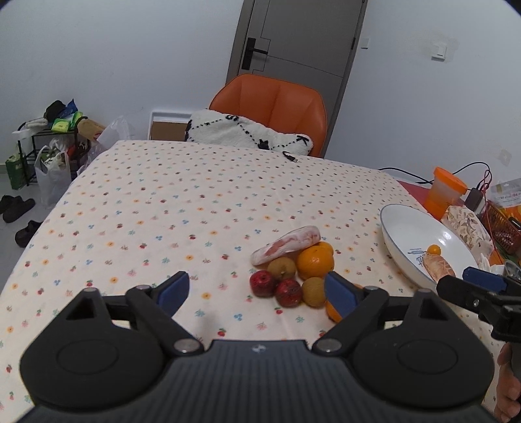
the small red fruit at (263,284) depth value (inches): 8
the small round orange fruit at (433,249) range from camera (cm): 31
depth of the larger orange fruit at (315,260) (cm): 23
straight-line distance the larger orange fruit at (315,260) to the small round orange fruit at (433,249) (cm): 23
